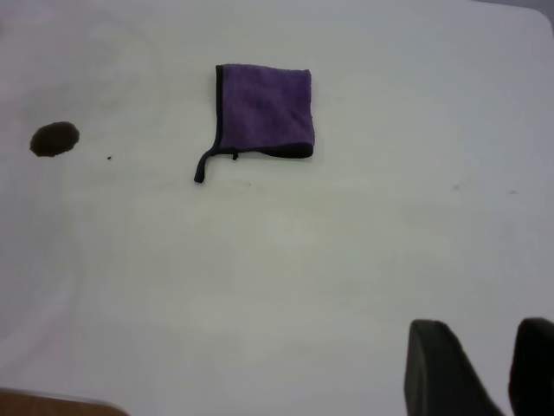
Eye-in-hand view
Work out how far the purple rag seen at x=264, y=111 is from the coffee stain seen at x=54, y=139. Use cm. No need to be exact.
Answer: 23 centimeters
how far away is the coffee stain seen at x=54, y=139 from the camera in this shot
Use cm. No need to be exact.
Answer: 57 centimeters
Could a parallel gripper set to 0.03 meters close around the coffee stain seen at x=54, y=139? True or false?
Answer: False
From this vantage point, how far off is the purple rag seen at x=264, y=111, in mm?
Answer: 593 millimeters
